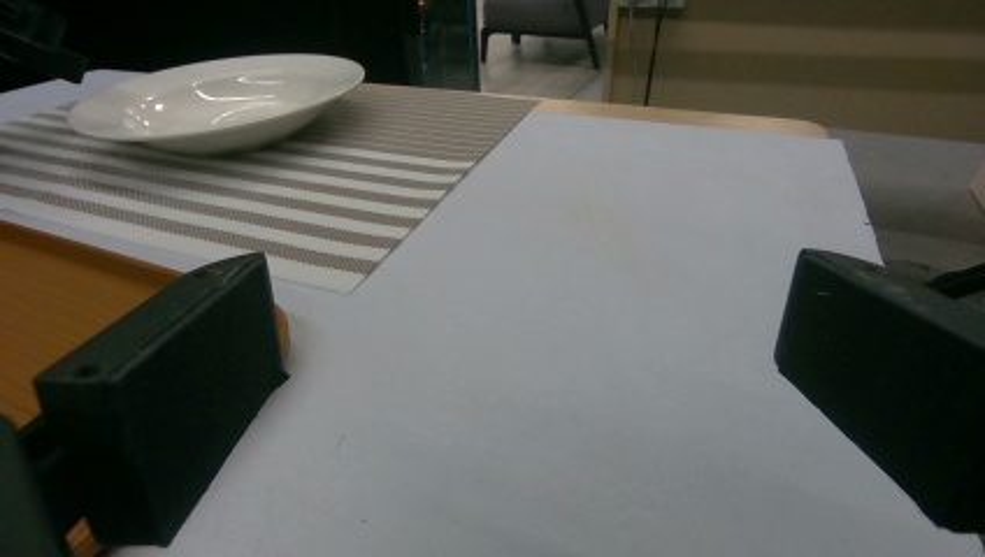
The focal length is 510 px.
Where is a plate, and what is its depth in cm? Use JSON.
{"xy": [214, 98], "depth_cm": 44.9}
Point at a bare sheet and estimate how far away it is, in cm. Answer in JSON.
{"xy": [605, 302], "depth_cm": 21.8}
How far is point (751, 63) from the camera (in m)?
1.313
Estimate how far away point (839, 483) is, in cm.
14.6
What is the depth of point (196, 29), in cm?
105.3
